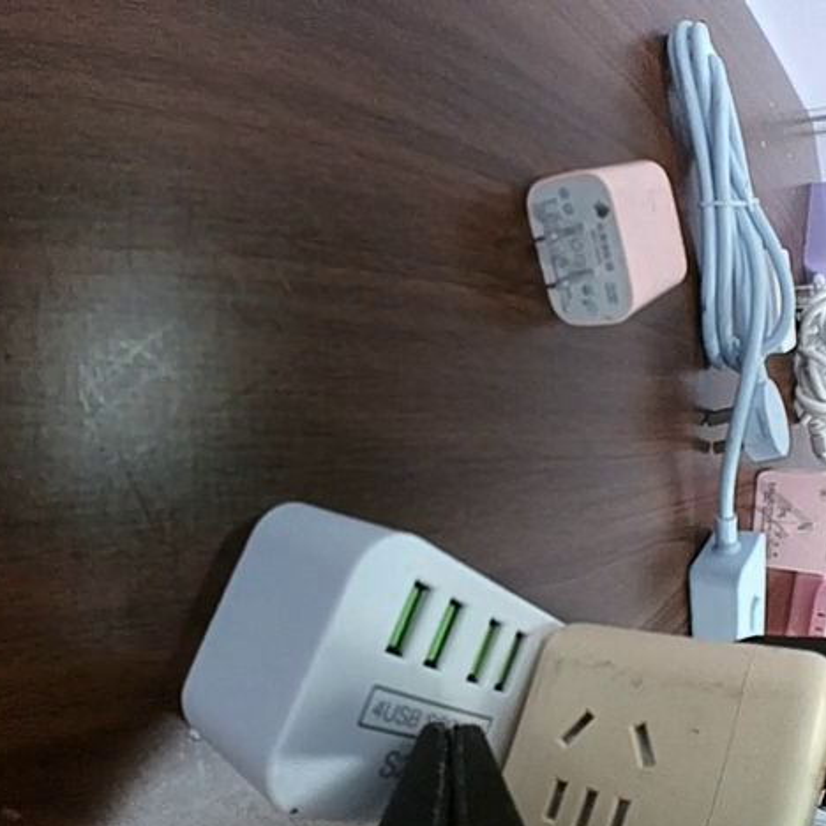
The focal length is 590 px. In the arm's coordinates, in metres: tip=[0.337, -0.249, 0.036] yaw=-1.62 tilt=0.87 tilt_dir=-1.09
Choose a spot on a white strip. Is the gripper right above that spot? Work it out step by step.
White strip: pixel (329, 645)
Going straight down, the gripper lands at: (335, 686)
Gap right in the picture ≈ -0.021 m
Gap up in the picture ≈ 0.024 m
Picture right, in the arm's axes = (cos(yaw), sin(yaw)) = (cos(-1.62), sin(-1.62)) = (-0.049, -0.999)
Picture up, in the arm's axes = (-sin(yaw), cos(yaw)) = (0.999, -0.049)
Move = gap right × picture right + gap up × picture up = -0.021 × (-0.049, -0.999) + 0.024 × (0.999, -0.049) = (0.025, 0.020) m
Goal = tip + move = (0.337, -0.249) + (0.025, 0.020) = (0.362, -0.229) m
Distance to move = √(0.025² + 0.020²) = 0.032 m
Lined up (within 0.02 m)? 0.032 ≥ 0.02, so no
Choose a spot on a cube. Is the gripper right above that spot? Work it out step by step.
Cube: pixel (678, 742)
Going straight down, the gripper lands at: (335, 686)
Gap right in the picture ≈ 0.023 m
Gap up in the picture ≈ 0.002 m
Picture right, in the arm's axes = (cos(yaw), sin(yaw)) = (cos(-1.62), sin(-1.62)) = (-0.049, -0.999)
Picture up, in the arm's axes = (-sin(yaw), cos(yaw)) = (0.999, -0.049)
Move = gap right × picture right + gap up × picture up = 0.023 × (-0.049, -0.999) + 0.002 × (0.999, -0.049) = (0.001, -0.023) m
Goal = tip + move = (0.337, -0.249) + (0.001, -0.023) = (0.338, -0.272) m
Distance to move = √(0.001² + (-0.023)²) = 0.023 m
Lined up (within 0.02 m)? 0.023 ≥ 0.02, so no
